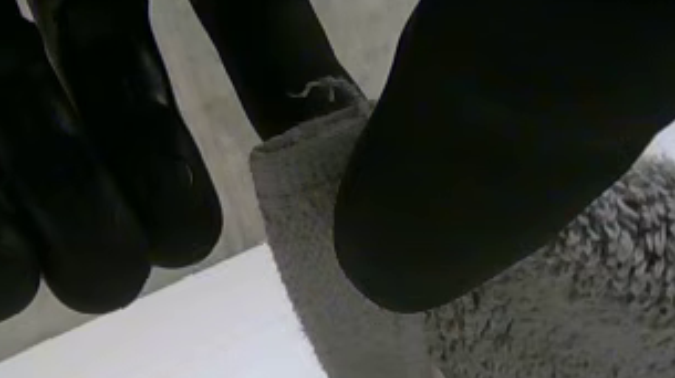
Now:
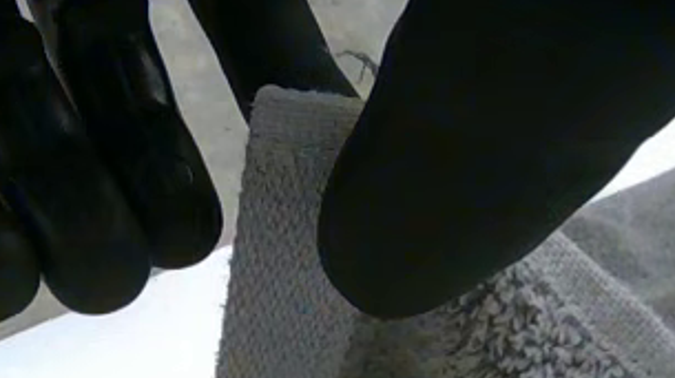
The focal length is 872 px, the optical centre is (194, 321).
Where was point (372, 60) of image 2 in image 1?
hidden
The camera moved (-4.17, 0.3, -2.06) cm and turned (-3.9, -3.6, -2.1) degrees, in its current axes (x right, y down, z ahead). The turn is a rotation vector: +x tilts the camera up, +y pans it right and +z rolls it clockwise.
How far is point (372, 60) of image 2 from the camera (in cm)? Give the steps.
In image 1: hidden, so can't triangulate
Depth by eye ≈ 70.1 cm
